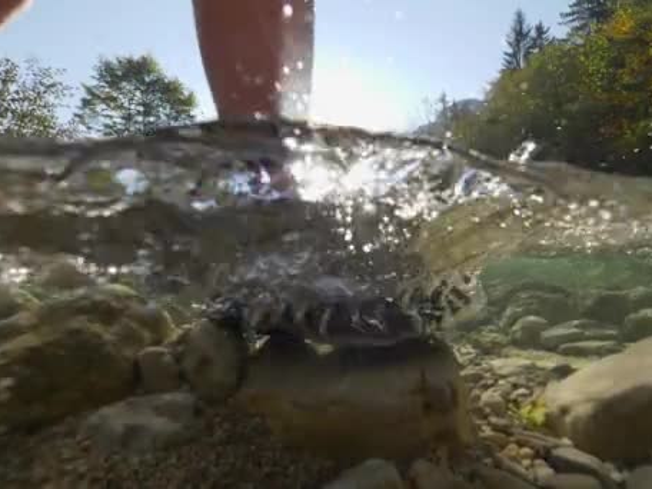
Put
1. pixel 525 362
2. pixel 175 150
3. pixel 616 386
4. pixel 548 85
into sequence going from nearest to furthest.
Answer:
pixel 175 150 < pixel 616 386 < pixel 525 362 < pixel 548 85

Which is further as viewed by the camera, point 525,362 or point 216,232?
point 525,362

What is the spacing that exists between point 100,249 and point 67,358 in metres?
0.60

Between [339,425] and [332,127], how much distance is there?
116 cm

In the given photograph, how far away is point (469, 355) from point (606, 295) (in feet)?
12.6

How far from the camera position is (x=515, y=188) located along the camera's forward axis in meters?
2.01

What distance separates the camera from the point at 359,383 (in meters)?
1.94

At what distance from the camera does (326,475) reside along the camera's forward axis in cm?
183

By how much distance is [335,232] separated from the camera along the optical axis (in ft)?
6.94

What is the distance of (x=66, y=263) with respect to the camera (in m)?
2.30

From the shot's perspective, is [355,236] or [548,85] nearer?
[355,236]

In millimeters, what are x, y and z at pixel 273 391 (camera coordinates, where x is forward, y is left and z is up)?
(2012, 216, -615)

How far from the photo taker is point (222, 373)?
220cm

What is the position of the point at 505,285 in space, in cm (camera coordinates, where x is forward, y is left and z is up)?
(924, -360, -82)

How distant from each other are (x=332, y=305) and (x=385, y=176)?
23.9 inches

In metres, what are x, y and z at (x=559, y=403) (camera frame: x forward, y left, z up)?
(2.35, -1.20, -0.82)

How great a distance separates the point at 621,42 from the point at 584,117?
2.72m

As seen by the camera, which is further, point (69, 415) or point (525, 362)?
point (525, 362)

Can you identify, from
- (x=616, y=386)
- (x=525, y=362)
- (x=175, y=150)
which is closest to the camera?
(x=175, y=150)

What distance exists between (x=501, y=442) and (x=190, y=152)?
6.13ft

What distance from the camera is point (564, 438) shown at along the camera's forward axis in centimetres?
223

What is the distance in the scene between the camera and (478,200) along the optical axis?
2.04m

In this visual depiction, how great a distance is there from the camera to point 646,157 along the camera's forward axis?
1310cm
